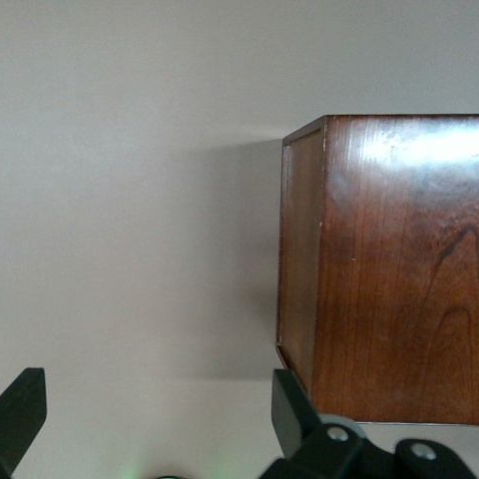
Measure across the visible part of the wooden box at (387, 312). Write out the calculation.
Real size ≈ 33.9 cm
Endpoints: (387, 115), (387, 420)
Apparent size = 420 − 115 = 305 px
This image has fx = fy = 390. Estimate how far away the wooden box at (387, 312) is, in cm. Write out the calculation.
Distance = focal length × real size ÷ apparent size = 390 × 33.9 ÷ 305 = 43.3 cm
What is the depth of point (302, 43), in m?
0.58
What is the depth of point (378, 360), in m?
0.43
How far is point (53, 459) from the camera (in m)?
0.70
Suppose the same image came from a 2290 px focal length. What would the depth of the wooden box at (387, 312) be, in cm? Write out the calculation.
Distance = focal length × real size ÷ apparent size = 2290 × 33.9 ÷ 305 = 254.5 cm
